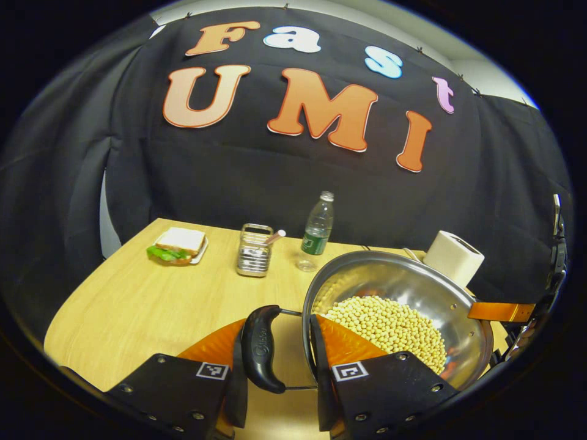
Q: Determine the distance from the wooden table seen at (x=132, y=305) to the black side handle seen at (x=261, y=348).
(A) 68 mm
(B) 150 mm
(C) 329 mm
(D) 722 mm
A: C
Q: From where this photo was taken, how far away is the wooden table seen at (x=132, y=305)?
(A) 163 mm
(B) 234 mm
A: B
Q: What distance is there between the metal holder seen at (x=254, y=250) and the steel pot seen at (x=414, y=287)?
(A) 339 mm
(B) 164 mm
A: A
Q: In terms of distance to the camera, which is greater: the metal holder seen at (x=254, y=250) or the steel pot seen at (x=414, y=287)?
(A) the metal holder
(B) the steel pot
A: A
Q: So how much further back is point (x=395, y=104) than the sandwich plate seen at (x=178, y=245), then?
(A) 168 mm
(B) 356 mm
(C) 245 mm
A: A
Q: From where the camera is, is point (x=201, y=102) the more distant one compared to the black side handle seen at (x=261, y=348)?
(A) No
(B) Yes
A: B
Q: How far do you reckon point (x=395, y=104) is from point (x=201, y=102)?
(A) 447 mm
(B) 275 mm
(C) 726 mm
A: C
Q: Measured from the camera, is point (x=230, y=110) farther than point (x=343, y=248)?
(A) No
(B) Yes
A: A
